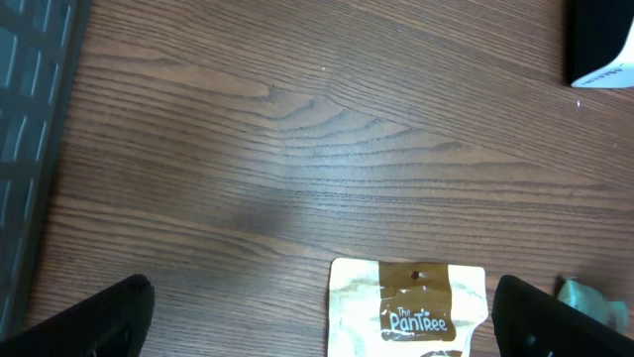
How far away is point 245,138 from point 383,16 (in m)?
0.166

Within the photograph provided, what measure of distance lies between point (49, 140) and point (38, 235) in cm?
7.1

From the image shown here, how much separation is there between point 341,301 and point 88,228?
0.682 feet

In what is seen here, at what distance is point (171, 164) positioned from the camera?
254 millimetres

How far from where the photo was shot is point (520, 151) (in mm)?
320

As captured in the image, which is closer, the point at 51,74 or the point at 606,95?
the point at 51,74

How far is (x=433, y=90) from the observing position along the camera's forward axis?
299 millimetres

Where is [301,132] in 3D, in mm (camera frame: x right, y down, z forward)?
(-14, -40, 274)

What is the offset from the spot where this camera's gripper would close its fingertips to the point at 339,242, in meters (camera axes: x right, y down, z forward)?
(0.020, 0.021, 0.188)

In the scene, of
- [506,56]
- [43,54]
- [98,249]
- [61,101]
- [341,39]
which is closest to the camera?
[43,54]

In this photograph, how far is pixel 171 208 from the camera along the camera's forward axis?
254 millimetres

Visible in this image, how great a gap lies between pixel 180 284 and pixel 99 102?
0.153 meters

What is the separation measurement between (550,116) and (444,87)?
124 millimetres

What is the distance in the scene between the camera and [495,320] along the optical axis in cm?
8.6

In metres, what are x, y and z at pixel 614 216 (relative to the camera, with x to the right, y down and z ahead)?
(0.323, 0.040, 0.347)

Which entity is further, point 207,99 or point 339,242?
point 339,242

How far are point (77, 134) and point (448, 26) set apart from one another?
1.080ft

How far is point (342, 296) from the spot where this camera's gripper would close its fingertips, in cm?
19.3

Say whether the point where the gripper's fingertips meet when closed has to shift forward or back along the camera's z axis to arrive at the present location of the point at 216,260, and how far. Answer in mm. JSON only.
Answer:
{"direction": "forward", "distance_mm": 167}

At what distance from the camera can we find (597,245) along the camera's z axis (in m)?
0.342

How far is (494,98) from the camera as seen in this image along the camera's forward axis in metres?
0.313

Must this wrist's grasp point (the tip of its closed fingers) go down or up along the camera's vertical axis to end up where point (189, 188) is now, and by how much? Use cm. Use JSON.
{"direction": "up", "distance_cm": 2.6}

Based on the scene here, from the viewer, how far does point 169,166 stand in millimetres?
253

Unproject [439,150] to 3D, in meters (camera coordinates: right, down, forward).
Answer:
(0.114, -0.028, 0.302)

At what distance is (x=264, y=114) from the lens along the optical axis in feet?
0.879

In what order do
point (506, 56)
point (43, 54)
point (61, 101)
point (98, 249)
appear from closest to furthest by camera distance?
point (43, 54) < point (61, 101) < point (98, 249) < point (506, 56)
